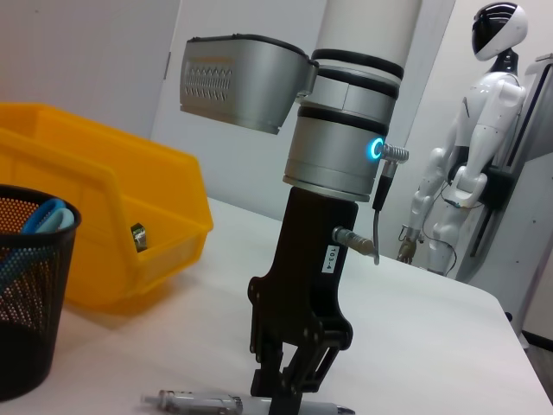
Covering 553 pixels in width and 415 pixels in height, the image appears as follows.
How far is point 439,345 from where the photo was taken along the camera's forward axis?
550 millimetres

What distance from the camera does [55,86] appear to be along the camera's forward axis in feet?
1.993

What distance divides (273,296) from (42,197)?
6.23 inches

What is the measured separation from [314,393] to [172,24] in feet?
2.061

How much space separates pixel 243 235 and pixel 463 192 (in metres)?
1.350

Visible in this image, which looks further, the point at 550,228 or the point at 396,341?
the point at 550,228

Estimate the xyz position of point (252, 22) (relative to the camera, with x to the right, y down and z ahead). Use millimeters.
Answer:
(-28, -286, 807)

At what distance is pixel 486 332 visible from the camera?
62.3cm

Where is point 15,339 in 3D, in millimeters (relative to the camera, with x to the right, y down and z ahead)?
(-141, 72, 293)

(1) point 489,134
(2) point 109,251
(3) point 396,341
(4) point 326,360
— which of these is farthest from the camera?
(1) point 489,134

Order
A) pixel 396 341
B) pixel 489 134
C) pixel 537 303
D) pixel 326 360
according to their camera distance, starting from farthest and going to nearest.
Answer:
pixel 537 303 → pixel 489 134 → pixel 396 341 → pixel 326 360

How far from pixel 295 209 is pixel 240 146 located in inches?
21.81

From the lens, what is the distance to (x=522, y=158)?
1.896 m

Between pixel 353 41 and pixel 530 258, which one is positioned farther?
pixel 530 258

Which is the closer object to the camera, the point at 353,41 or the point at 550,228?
the point at 353,41

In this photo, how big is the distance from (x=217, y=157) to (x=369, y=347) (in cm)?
45.5

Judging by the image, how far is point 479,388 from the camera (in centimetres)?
48.3

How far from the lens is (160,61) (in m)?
0.825

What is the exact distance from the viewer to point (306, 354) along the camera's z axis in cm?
30.2

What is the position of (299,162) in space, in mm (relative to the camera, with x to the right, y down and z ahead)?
(16, -26, 298)

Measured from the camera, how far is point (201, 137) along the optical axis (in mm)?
857

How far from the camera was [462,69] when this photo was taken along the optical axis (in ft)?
7.853

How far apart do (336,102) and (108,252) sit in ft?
0.700
